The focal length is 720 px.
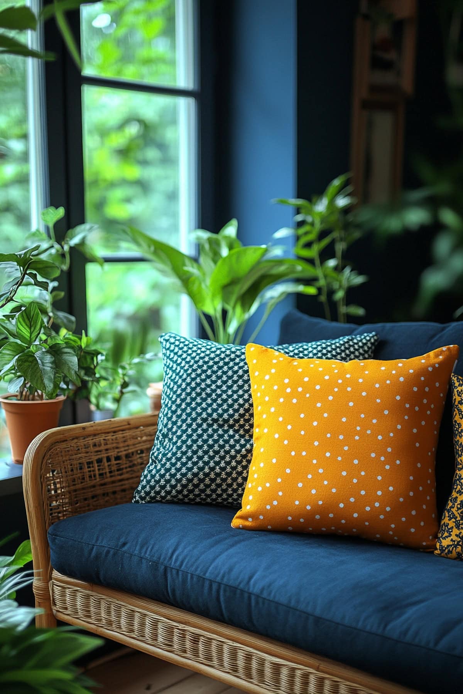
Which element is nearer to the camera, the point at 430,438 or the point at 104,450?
the point at 430,438

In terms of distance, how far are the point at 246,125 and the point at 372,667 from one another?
1866 millimetres

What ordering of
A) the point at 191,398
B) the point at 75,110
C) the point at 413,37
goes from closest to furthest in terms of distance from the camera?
the point at 191,398, the point at 75,110, the point at 413,37

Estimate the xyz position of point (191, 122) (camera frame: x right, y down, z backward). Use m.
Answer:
(-0.14, -0.78, -2.51)

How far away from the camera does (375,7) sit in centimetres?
258

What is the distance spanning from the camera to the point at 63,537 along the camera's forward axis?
1552 millimetres

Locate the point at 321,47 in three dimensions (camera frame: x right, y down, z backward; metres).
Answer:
(0.30, -1.00, -2.40)

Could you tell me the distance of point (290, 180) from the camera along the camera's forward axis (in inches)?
93.2

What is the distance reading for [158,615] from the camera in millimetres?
1438

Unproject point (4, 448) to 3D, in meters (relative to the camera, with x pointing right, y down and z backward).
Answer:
(-0.65, 0.29, -2.08)

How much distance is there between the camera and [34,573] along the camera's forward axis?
5.50 feet

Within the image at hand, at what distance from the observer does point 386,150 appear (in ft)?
8.77

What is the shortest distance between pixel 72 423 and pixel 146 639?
828mm

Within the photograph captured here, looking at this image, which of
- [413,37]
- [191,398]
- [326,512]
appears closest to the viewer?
[326,512]

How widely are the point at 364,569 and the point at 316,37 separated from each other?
5.94 feet

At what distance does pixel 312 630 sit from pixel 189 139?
181cm

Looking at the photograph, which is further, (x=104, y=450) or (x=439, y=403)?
(x=104, y=450)

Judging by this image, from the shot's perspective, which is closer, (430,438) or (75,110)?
(430,438)

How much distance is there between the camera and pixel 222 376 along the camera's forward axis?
66.6 inches

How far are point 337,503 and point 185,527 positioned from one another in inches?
12.6

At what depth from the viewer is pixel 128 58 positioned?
228cm

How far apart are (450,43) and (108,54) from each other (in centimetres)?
134

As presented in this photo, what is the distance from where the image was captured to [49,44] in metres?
2.07
